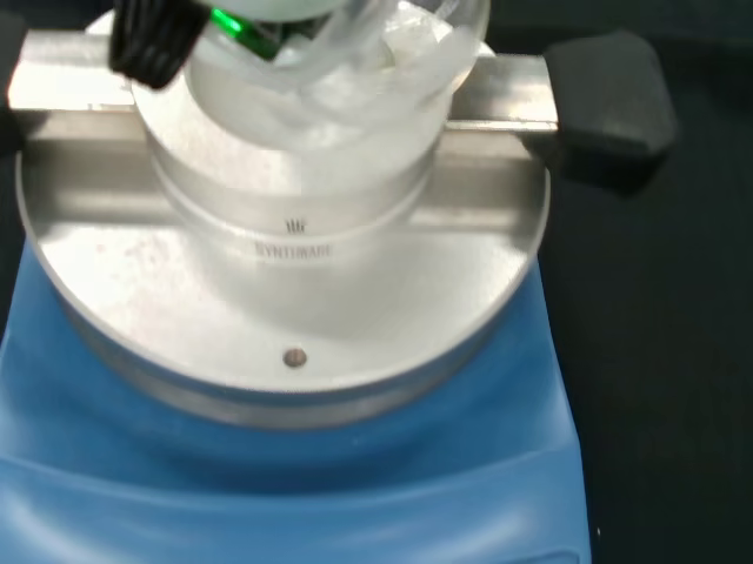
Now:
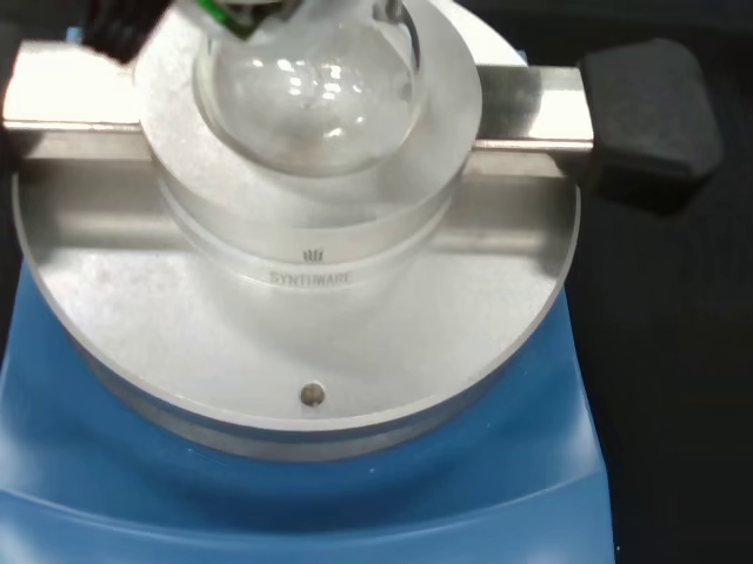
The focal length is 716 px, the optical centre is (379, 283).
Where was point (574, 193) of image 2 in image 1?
[544, 174]
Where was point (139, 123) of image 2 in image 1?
[134, 105]
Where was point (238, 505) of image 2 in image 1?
[225, 470]
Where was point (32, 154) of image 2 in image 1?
[35, 134]
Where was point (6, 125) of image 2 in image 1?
[11, 105]
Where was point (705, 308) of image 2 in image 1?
[681, 303]
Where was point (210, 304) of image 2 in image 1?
[199, 275]
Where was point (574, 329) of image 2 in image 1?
[554, 322]
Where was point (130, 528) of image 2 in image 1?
[121, 489]
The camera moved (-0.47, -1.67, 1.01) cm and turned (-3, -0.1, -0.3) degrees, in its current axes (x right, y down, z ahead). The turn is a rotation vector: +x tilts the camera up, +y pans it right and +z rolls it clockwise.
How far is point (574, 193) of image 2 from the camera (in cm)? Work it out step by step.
In image 1: (544, 174)
Lens distortion: small
With the camera's turn undone = (544, 174) rotated by (3, 0.1, 0.3) degrees = (548, 136)
Disparity in y = 136 - 193 = -57 px
Pixels from centre = 136 - 283 = -147 px
Depth = (focal length · move down - pixels from centre · move ahead) / disparity = (716 · (-1.67) - (-147) · 1.01) / (-57) = (-1195.72 - (-148.47)) / (-57) = -1047.25 / (-57) = 18.4 cm
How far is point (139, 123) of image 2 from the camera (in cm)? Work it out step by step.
In image 1: (134, 105)
Lens distortion: small
With the camera's turn undone = (134, 105) rotated by (3, 0.1, 0.3) degrees = (133, 63)
Disparity in y = 63 - 123 = -60 px
Pixels from centre = 63 - 283 = -220 px
Depth = (focal length · move down - pixels from centre · move ahead) / disparity = (716 · (-1.67) - (-220) · 1.01) / (-60) = (-1195.72 - (-222.2)) / (-60) = -973.52 / (-60) = 16.2 cm
